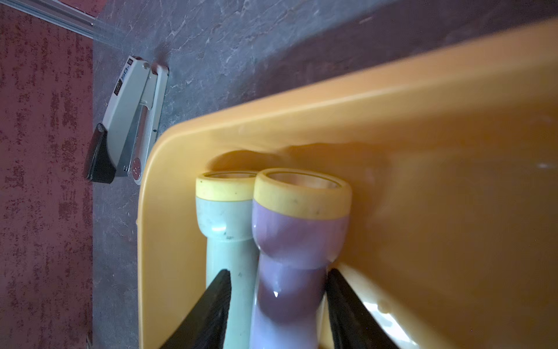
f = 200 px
### A person stands across from the camera looking straight at it. To that person, is the pale green flashlight seen at (225, 223) on the right or left side of the grey-white stapler seen at (133, 120)?
Left.

### First claim: the grey-white stapler seen at (133, 120) is closer to the camera than the lilac flashlight seen at (299, 229). Second claim: the lilac flashlight seen at (299, 229) is closer to the camera than the grey-white stapler seen at (133, 120). Which should be accepted, the second claim or the first claim?
The second claim.

### If depth keying removed only the more distant of the grey-white stapler seen at (133, 120) and the lilac flashlight seen at (299, 229), would the lilac flashlight seen at (299, 229) stay in the picture?
Yes.

### If only the gripper can be moved, which way, right or left, should it go in the camera image to line up with the grey-white stapler seen at (133, 120)?
Left.

